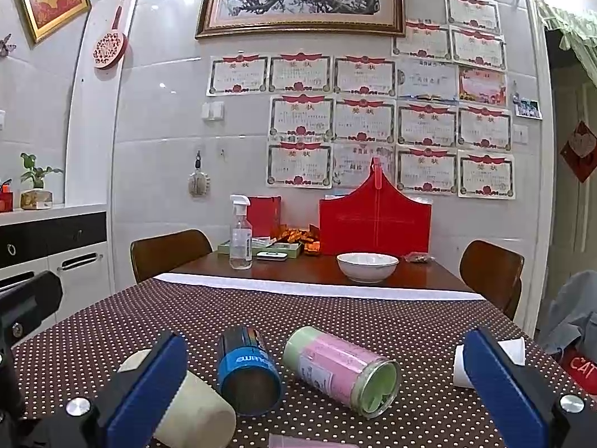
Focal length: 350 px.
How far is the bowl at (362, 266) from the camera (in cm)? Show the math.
True span ≈ 14.9 cm
Edge pixels: (339, 266), (394, 269)
Span in pixels = √((394 - 339)² + (269 - 266)²) = 55 px
Distance = focal length × true span / span in pixels = 350 × 14.9 / 55 = 94.8 cm
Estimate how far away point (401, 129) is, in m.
1.424
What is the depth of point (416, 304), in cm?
73.4
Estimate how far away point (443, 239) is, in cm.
146.2
